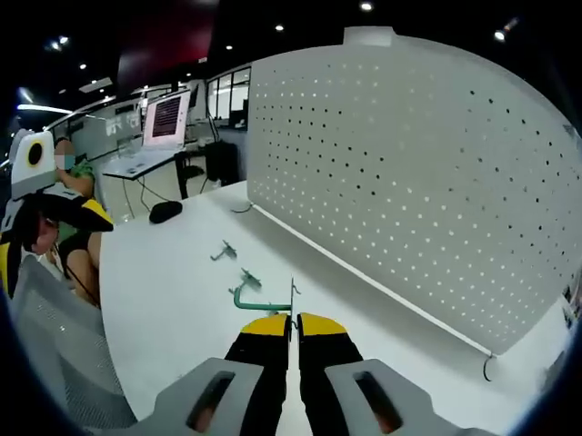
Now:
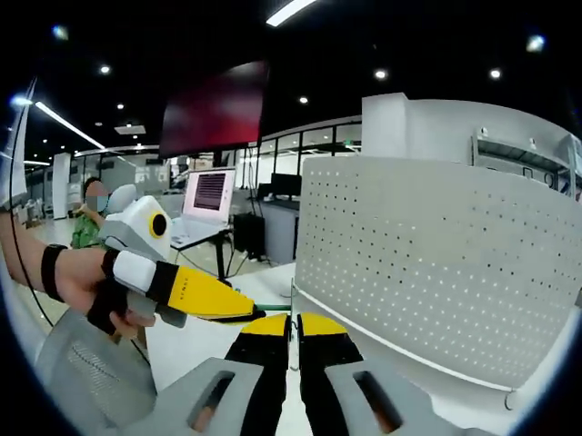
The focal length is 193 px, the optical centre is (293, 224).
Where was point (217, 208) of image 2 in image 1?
[173, 132]
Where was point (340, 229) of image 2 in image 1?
[296, 129]
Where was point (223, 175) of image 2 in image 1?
[178, 99]
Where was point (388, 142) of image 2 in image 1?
hidden
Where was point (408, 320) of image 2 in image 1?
[383, 244]
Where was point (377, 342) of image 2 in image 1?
[346, 271]
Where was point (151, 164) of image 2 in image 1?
[121, 113]
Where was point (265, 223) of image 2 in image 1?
[238, 150]
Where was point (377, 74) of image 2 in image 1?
[363, 5]
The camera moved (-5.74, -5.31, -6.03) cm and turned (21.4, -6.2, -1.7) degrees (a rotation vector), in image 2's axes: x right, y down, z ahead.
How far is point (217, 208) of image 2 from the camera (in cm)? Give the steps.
Match in image 1: (173, 132)
Lens distortion: too large to triangulate
Depth ≈ 74.7 cm
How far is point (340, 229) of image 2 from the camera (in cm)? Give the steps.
Match in image 1: (296, 129)
Lens distortion: too large to triangulate
Depth ≈ 40.7 cm
